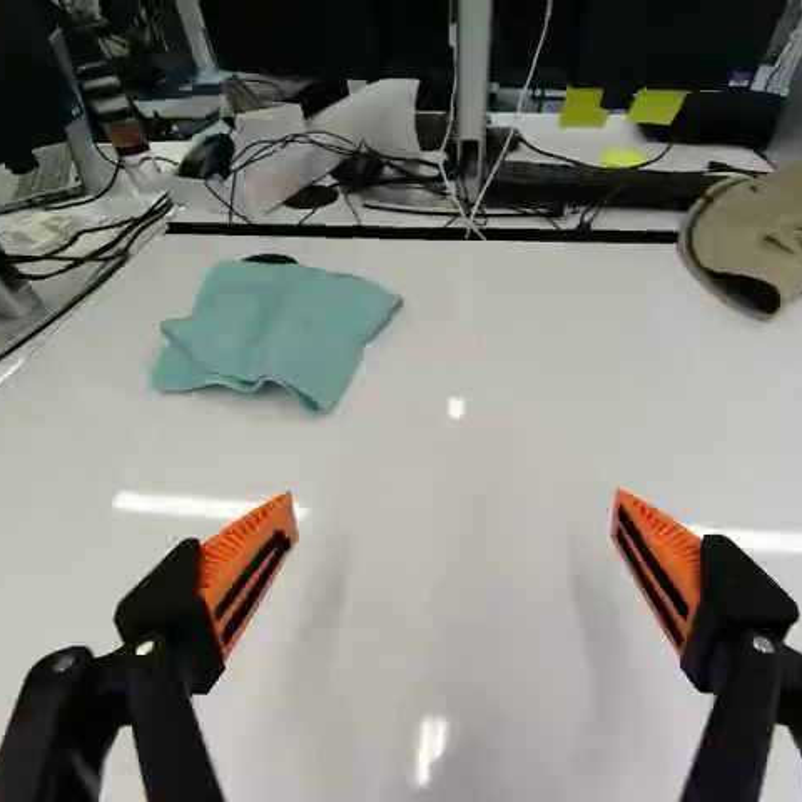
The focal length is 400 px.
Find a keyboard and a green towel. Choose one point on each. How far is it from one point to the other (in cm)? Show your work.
Keyboard: pixel (523, 182), depth ≈ 59.4 cm
Green towel: pixel (293, 326), depth ≈ 38.4 cm
Difference across the image ≈ 36.9 cm
Depth difference = 59.4 - 38.4 = 21.0 cm
Total distance = sqrt(difference across the image^2 + depth difference^2) = sqrt(36.9^2 + 21.0^2) = 42.5 cm
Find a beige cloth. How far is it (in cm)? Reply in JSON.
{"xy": [764, 241], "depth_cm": 50.5}
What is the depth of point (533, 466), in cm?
31.3
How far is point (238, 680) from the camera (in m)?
0.218
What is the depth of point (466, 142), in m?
0.552
